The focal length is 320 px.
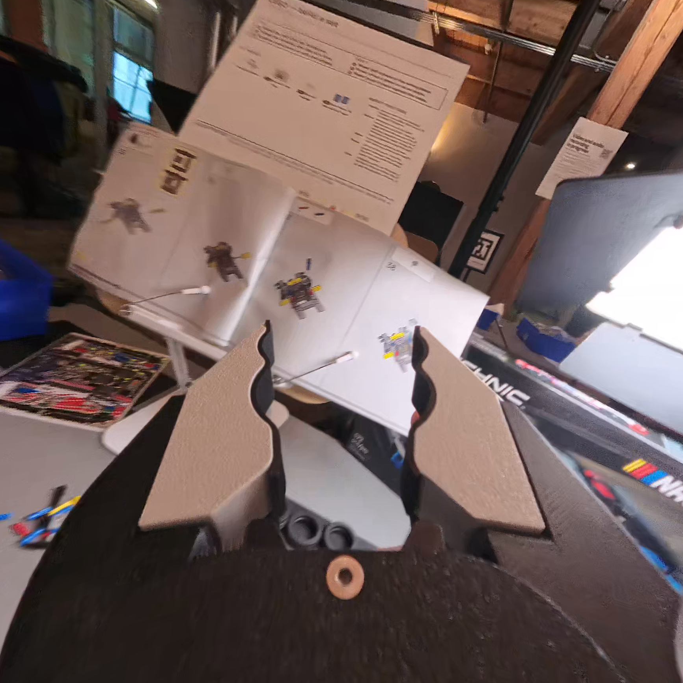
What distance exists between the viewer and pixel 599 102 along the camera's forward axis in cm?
189.6

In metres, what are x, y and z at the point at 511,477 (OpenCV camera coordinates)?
(0.037, 0.030, 0.067)

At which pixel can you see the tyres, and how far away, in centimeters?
(316,531), 36.7 centimeters

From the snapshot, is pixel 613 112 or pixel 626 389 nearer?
pixel 626 389

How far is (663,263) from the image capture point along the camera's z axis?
0.289 m

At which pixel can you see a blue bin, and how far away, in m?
(5, 288), 0.451 m

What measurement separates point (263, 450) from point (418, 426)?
3.9 centimetres

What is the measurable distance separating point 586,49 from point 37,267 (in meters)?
4.811

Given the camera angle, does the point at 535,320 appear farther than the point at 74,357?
Yes

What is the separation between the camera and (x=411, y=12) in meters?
3.533

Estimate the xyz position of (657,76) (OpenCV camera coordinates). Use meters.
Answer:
(2.999, -2.495, 3.082)

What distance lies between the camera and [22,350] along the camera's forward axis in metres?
0.484

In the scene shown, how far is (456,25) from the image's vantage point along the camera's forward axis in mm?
3498

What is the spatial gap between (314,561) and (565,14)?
16.573ft

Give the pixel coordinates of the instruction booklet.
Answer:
(254, 242)

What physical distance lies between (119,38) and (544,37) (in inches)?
209.76

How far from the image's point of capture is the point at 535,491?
6.4 cm

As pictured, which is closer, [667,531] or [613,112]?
[667,531]

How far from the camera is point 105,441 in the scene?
391 millimetres

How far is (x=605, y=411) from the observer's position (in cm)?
32.5
